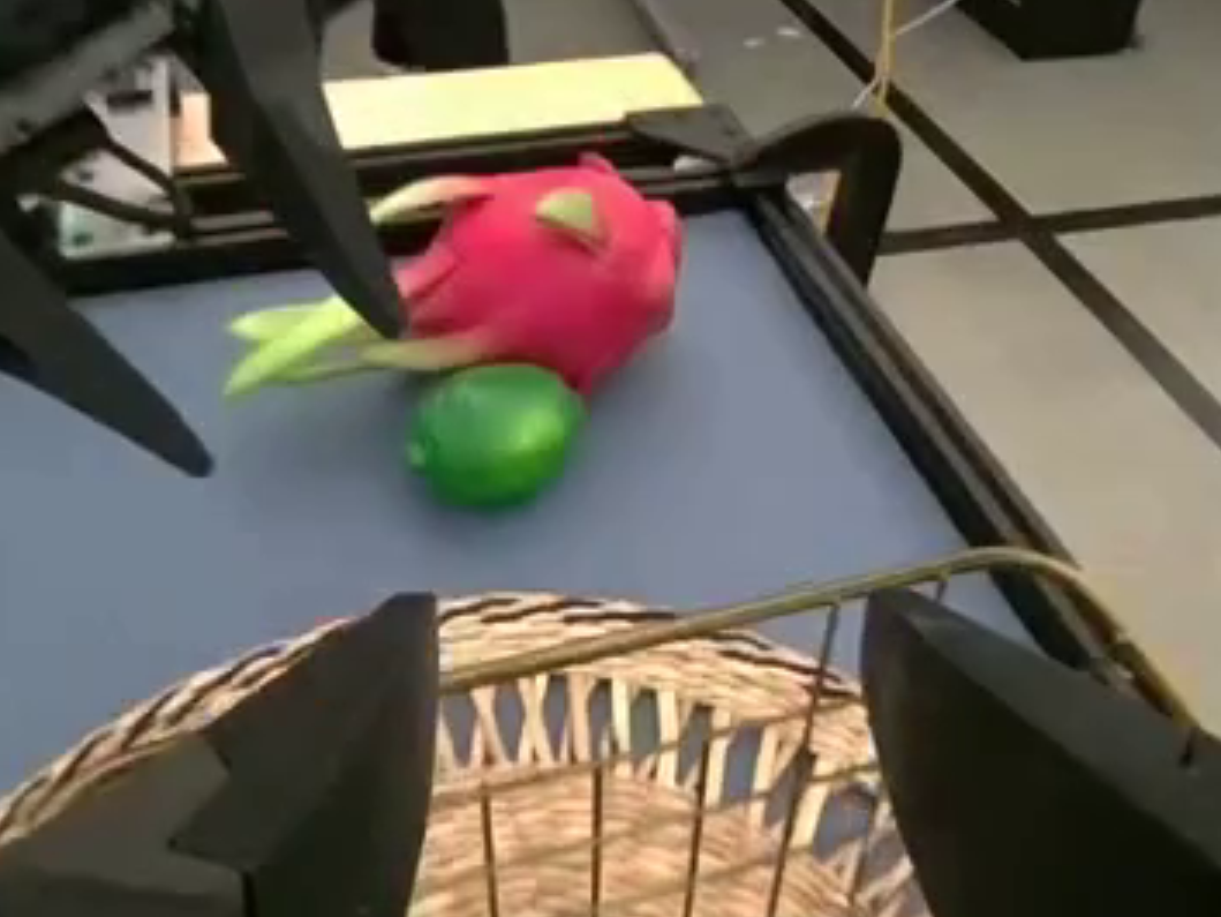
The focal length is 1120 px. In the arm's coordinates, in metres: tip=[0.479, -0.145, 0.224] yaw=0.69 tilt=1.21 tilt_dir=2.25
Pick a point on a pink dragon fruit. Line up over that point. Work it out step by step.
Pink dragon fruit: at (537, 271)
Going straight down, the gripper lands: below the image
Offset right in the image ≈ -0.010 m
Offset up in the image ≈ 0.287 m
Image right, in the arm's axes = (cos(yaw), sin(yaw)) = (cos(0.69), sin(0.69)) = (0.771, 0.637)
Image up, in the arm's axes = (-sin(yaw), cos(yaw)) = (-0.637, 0.771)
Move = offset right × image right + offset up × image up = -0.010 × (0.771, 0.637) + 0.287 × (-0.637, 0.771) = (-0.191, 0.215) m
Target = tip + move = (0.479, -0.145) + (-0.191, 0.215) = (0.288, 0.070) m
Distance to move = √((-0.191)² + 0.215²) = 0.288 m
Already lined up (within 0.02 m)? 0.288 ≥ 0.02, so no
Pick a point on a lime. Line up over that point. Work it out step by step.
Lime: at (492, 434)
Going straight down, the gripper lands: below the image
Offset right in the image ≈ -0.025 m
Offset up in the image ≈ 0.233 m
Image right, in the arm's axes = (cos(yaw), sin(yaw)) = (cos(0.69), sin(0.69)) = (0.771, 0.637)
Image up, in the arm's axes = (-sin(yaw), cos(yaw)) = (-0.637, 0.771)
Move = offset right × image right + offset up × image up = -0.025 × (0.771, 0.637) + 0.233 × (-0.637, 0.771) = (-0.168, 0.164) m
Target = tip + move = (0.479, -0.145) + (-0.168, 0.164) = (0.311, 0.019) m
Distance to move = √((-0.168)² + 0.164²) = 0.235 m
Already lined up (within 0.02 m)? 0.235 ≥ 0.02, so no
